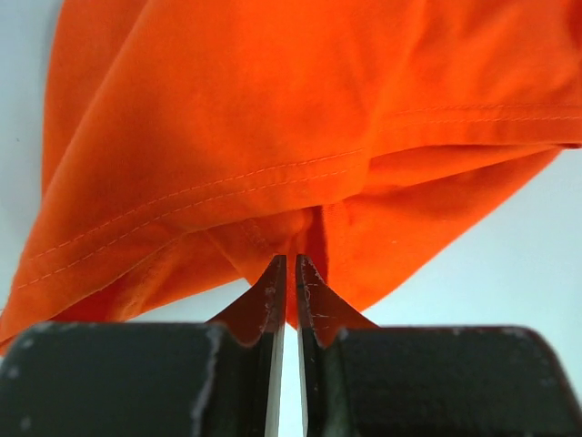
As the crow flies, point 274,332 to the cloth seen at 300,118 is 0.07m.
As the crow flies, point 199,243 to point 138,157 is 0.05m.
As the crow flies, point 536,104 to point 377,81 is 0.09m.
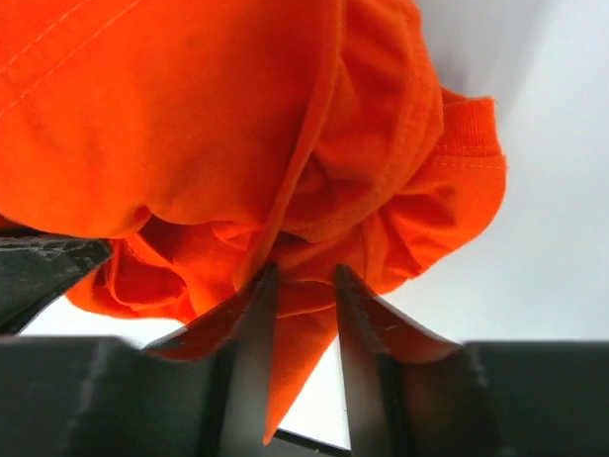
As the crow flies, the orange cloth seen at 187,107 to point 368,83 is 0.05m.
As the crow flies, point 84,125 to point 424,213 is 0.11m.
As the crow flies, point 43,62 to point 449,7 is 0.14m.
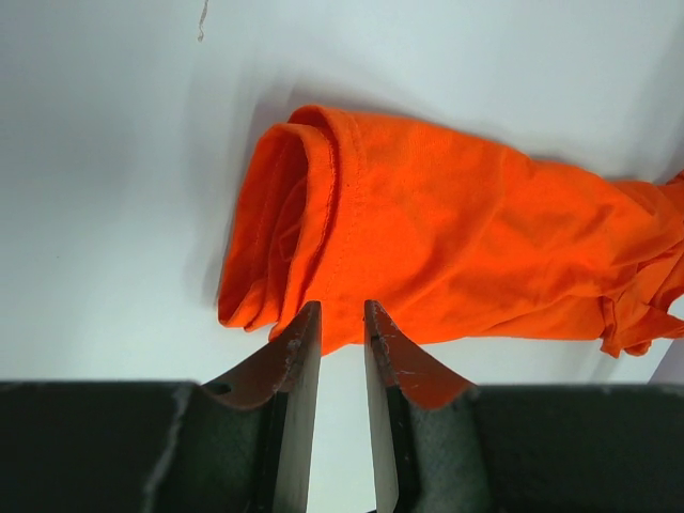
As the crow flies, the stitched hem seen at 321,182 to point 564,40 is 0.19m.
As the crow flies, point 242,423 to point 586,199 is 0.35m.
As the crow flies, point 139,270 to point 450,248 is 0.17m.
